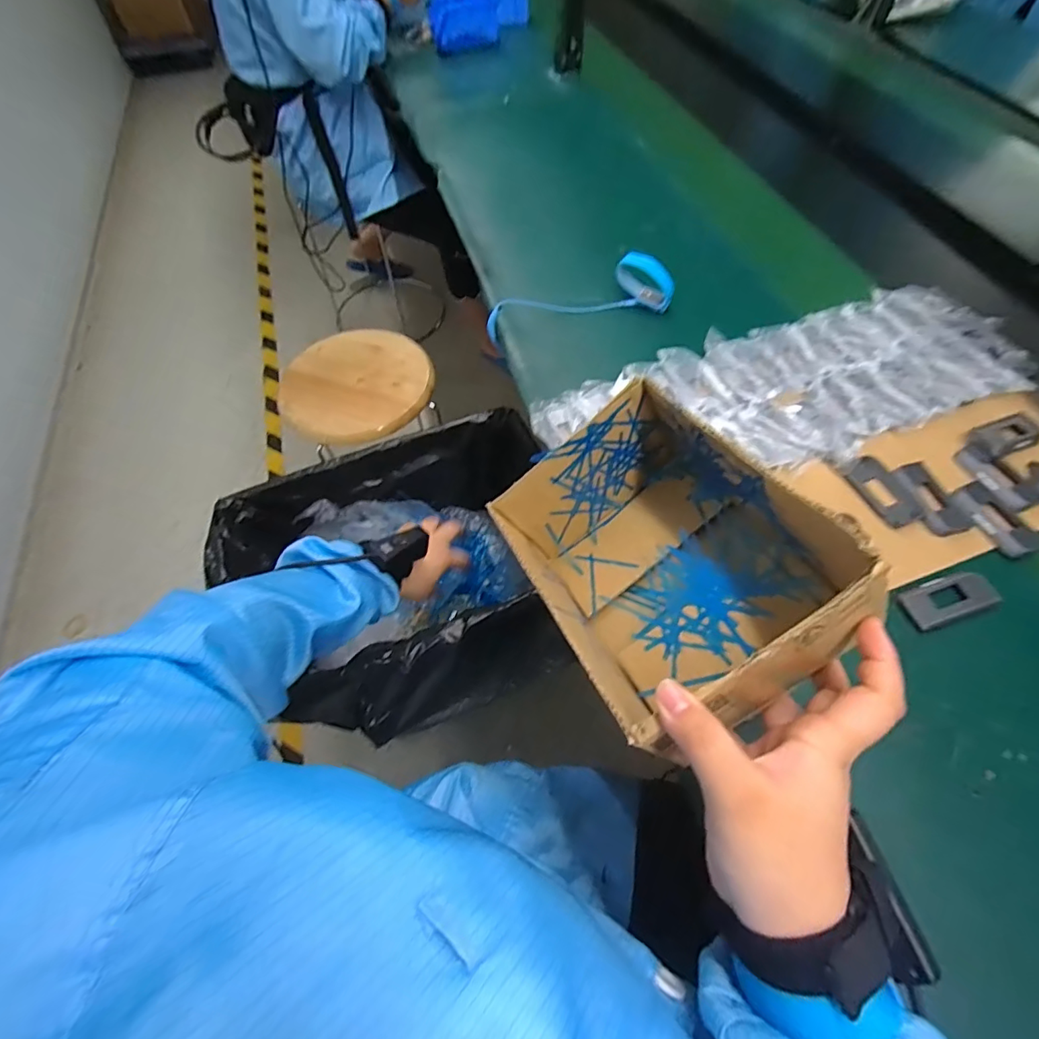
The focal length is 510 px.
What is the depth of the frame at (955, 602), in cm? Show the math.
Opposite edges: (905, 615), (990, 583)
Physical size ≈ 7.6 cm
Apparent size = √((990 − 905)² + (615 − 583)²) = 91 px
Distance from the camera = focal length × physical size / apparent size = 510 × 7.6 / 91 = 42.6 cm
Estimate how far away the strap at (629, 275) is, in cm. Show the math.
Opposite edges: (488, 315), (674, 281)
Physical size ≈ 23.1 cm
Apparent size = √((674 − 488)² + (315 − 281)²) = 189 px
Distance from the camera = focal length × physical size / apparent size = 510 × 23.1 / 189 = 62.3 cm
